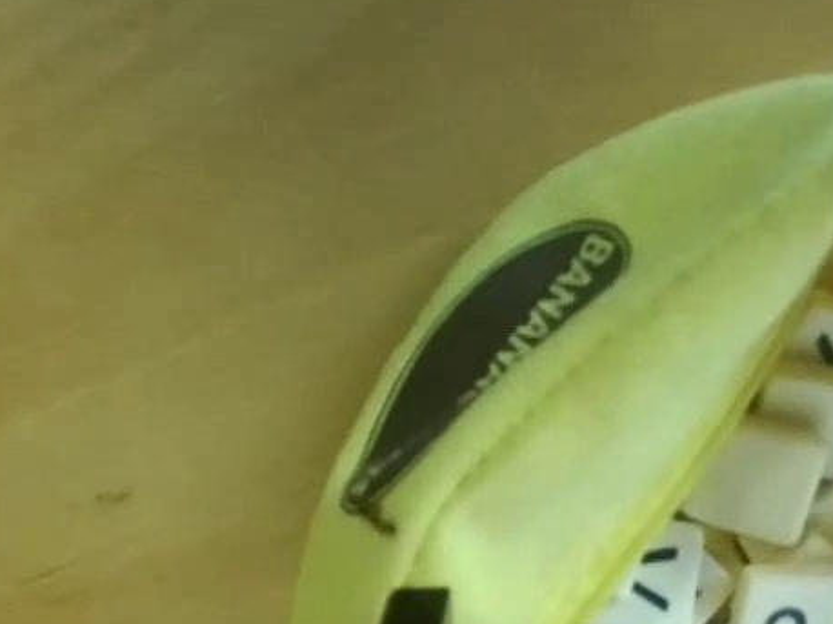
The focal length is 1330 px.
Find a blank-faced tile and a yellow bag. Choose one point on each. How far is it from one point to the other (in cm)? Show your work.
Blank-faced tile: pixel (750, 497), depth ≈ 20.3 cm
Yellow bag: pixel (572, 375), depth ≈ 16.9 cm
Offset across the image ≈ 3.2 cm
Depth offset = 20.3 - 16.9 = 3.4 cm
Straight-line distance = √(offset across the image² + depth offset²) = √(3.2² + 3.4²) = 4.7 cm
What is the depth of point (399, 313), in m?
0.211
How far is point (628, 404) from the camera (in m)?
0.170
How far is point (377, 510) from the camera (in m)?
0.173
